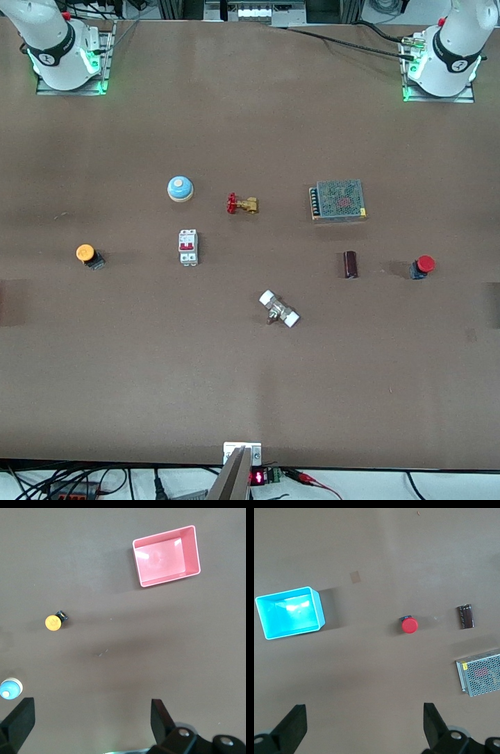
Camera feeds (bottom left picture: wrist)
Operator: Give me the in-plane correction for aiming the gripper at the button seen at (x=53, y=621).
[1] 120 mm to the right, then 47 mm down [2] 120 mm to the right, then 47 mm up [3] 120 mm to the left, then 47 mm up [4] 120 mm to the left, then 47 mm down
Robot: [3] 120 mm to the left, then 47 mm up
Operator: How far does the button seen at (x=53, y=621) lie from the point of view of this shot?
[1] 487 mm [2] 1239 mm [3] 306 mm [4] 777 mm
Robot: [1] 487 mm
